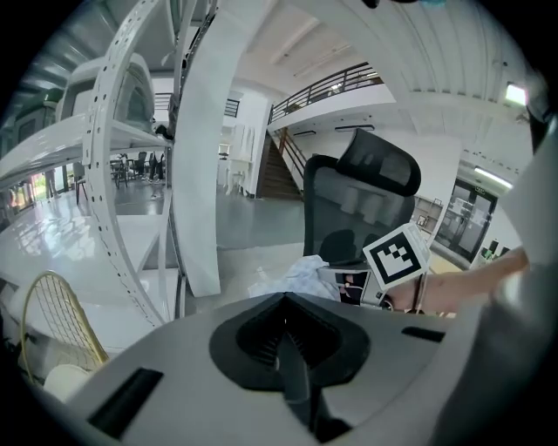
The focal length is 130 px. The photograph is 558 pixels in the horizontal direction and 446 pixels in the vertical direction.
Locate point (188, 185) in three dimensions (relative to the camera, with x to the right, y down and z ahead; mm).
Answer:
(-453, -201, 556)

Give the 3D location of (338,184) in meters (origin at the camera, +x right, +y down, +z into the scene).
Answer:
(0.193, -0.143, 0.409)

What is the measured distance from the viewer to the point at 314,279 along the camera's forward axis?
0.853 ft

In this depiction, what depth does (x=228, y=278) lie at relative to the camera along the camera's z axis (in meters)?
1.08

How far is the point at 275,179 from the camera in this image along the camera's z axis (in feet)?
11.58

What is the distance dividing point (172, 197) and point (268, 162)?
3758 millimetres

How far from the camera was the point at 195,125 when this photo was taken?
1.474 ft

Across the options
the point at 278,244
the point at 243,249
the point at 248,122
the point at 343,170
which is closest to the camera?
the point at 343,170

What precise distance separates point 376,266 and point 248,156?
3.12 metres

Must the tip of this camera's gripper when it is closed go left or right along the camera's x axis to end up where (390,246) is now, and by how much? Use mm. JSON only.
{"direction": "right", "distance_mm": 135}

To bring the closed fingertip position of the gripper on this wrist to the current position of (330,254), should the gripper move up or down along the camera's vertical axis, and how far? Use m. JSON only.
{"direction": "down", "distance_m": 0.050}

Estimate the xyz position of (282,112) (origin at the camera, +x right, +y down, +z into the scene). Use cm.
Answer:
(8.2, -471.8, 444.4)

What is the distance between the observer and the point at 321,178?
406 mm

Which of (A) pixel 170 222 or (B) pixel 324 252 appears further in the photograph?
(A) pixel 170 222

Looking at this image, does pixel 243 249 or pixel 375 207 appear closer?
pixel 375 207

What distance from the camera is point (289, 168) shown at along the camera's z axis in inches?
166.57

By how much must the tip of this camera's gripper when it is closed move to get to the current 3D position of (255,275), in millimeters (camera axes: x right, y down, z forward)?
(-251, 407, 1072)

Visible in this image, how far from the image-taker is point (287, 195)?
336.1 centimetres

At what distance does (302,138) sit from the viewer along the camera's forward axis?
4663 mm

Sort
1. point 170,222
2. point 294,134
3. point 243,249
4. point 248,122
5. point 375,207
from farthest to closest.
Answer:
1. point 294,134
2. point 248,122
3. point 243,249
4. point 170,222
5. point 375,207

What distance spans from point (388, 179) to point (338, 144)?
13.628ft

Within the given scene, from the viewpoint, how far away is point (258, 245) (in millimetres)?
1158

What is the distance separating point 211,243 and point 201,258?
0.412 feet

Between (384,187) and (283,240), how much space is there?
1026 mm

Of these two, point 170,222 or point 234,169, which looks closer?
point 170,222

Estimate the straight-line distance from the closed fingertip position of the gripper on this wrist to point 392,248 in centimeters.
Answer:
14.3

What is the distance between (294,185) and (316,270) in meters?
3.72
